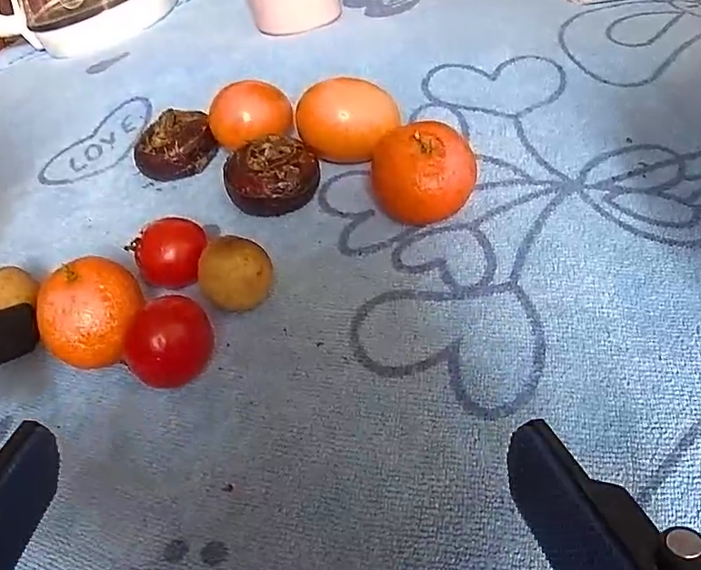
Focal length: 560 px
Is distance camera to the surface at 323,354 smaller than 70 mm? Write 1 for yes and 0 for no. -> 0
Give me the range from the camera to the surface at 268,271. Give it in millimeters. -> Looks like 183 mm.
Length of the straight line joining the surface at 514,83 and the surface at 370,196 (millimeters)? -> Estimated: 110 mm.
How far does the camera sit from the surface at 610,179 (millimeters)? -> Maybe 210 mm.
